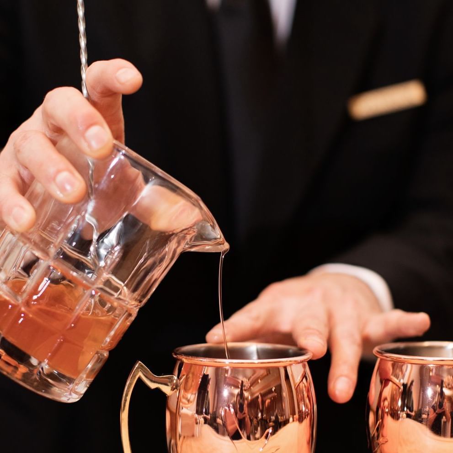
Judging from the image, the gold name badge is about seven centimetres long.
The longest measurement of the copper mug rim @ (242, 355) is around nine centimetres.
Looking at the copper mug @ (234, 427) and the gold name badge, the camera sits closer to the copper mug.
